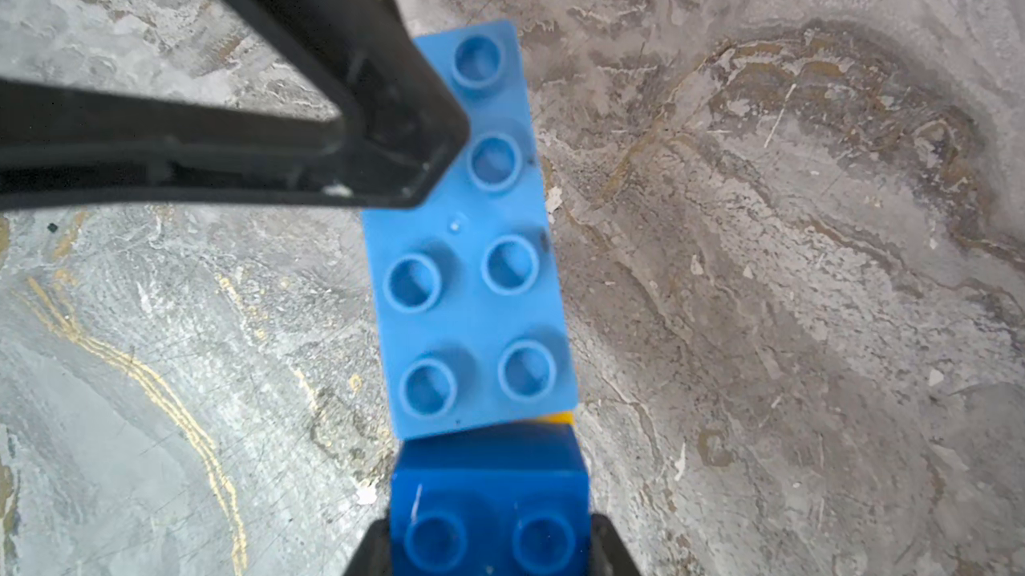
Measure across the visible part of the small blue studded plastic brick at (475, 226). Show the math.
Real size ≈ 3.1 cm
Opposite edges: (367, 245), (546, 215)
Apparent size = √((546 - 367)² + (245 - 215)²) = 181 px
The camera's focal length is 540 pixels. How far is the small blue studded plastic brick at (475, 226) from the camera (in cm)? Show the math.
Distance = focal length · real size / apparent size = 540 · 3.1 / 181 = 9.2 cm
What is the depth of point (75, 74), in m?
0.217
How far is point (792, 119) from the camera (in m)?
0.209
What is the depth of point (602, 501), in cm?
20.3
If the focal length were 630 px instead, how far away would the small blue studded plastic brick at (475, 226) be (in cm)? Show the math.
Distance = focal length · real size / apparent size = 630 · 3.1 / 181 = 10.8 cm
